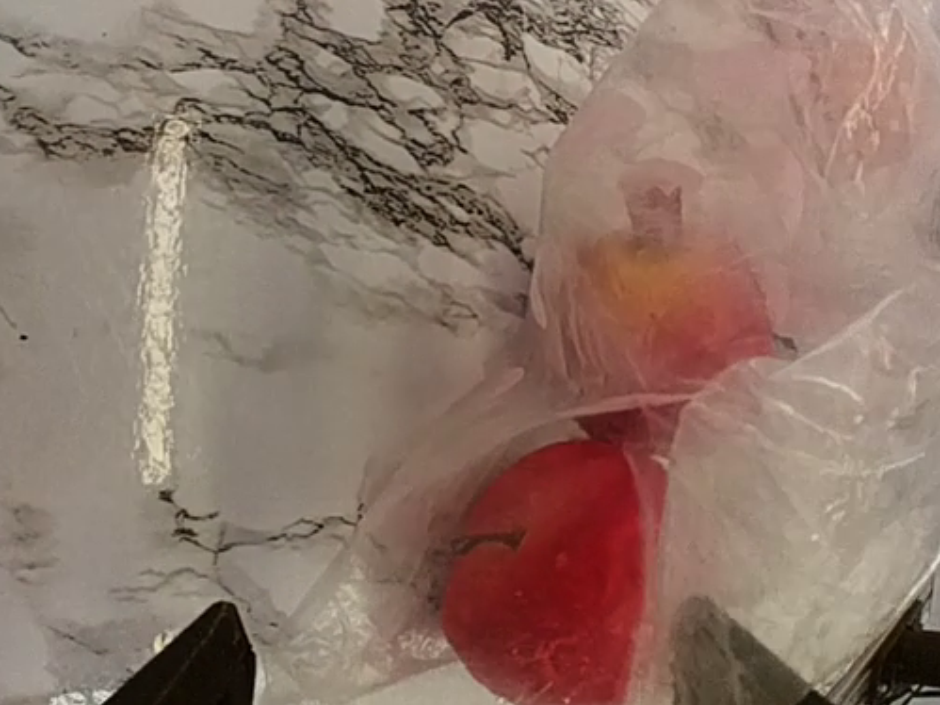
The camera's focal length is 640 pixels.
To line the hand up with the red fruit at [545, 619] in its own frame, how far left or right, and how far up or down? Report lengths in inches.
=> 0.8 in right and 1.3 in down
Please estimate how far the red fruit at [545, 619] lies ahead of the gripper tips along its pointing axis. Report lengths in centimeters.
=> approx. 2.8 cm
